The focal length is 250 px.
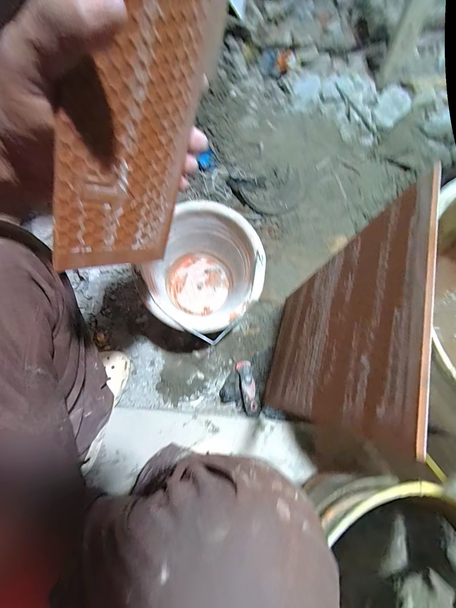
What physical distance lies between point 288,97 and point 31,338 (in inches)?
40.26

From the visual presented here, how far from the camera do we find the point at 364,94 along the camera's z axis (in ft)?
2.639

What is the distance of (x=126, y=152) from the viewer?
0.614 feet

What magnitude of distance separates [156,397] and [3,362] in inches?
14.26

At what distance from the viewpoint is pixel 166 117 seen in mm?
205

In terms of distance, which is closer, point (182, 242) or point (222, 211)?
point (222, 211)

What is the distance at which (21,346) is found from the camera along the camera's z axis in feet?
0.821

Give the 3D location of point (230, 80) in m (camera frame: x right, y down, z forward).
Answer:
(0.010, -0.759, 0.858)

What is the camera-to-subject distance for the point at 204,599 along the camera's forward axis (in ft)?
0.417

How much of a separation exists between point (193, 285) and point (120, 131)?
460 mm

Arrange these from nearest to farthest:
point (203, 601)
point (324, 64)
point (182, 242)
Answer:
point (203, 601), point (182, 242), point (324, 64)

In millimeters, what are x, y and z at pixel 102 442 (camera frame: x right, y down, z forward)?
(-257, 284, 509)

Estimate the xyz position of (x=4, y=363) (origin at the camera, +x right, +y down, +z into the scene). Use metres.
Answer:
(-0.222, 0.059, 0.244)

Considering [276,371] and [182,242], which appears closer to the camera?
[276,371]

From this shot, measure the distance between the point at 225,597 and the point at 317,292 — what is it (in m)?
0.370

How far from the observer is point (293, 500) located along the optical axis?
171 mm

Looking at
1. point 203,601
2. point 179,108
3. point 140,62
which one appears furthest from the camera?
point 179,108

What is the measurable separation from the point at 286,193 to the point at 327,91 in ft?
1.366

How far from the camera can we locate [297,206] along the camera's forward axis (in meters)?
0.705

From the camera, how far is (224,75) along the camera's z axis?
0.848 m

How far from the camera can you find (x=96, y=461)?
0.498 meters

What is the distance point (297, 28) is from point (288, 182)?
708 millimetres

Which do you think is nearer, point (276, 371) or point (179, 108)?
point (179, 108)
